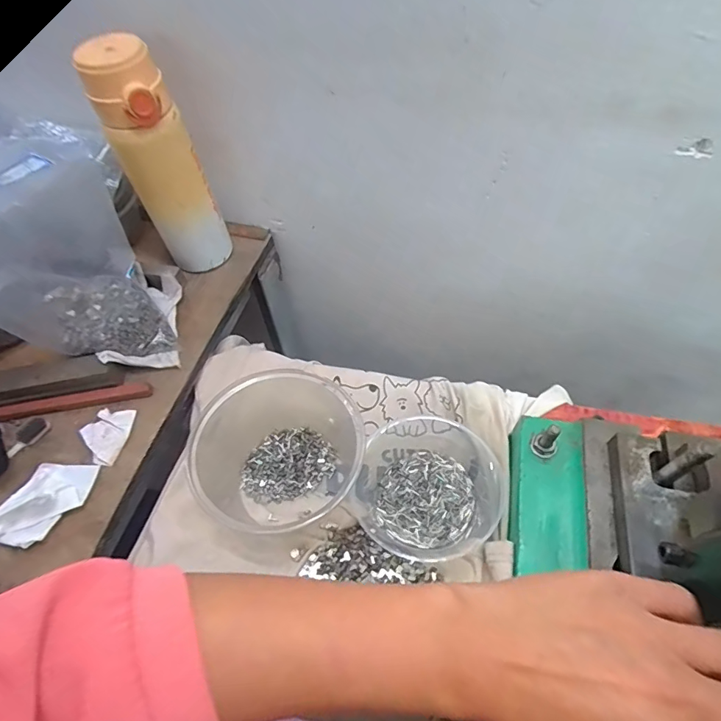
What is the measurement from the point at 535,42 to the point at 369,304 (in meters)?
0.388

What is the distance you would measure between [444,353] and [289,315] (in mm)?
237

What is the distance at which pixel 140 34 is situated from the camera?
0.372 metres

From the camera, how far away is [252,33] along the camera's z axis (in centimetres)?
39.9

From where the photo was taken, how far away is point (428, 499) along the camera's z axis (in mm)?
401

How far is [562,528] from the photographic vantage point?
34.3 cm

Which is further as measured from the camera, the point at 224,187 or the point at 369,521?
the point at 224,187

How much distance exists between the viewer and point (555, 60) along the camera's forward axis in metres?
0.333

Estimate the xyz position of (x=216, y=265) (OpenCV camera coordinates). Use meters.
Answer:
(-0.173, -0.114, 0.547)

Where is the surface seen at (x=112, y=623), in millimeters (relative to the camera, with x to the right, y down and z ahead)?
(-104, 110, 190)

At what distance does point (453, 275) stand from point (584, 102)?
25.9cm

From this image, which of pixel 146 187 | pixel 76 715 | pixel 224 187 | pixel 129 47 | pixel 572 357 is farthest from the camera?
pixel 572 357

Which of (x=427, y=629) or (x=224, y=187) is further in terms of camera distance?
(x=224, y=187)

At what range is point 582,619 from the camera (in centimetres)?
19.6

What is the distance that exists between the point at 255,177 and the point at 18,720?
1.621 feet

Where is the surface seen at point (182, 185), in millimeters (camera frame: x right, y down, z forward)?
(-177, -175, 452)

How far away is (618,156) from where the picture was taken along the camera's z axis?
377 mm

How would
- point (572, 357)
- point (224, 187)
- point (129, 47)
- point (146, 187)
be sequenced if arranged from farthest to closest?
point (572, 357) → point (224, 187) → point (146, 187) → point (129, 47)

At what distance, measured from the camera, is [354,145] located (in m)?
0.484

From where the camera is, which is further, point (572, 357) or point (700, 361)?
point (572, 357)

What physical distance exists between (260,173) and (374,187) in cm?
13.2

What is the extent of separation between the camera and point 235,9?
380 mm

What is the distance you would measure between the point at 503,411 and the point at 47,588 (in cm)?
37.3
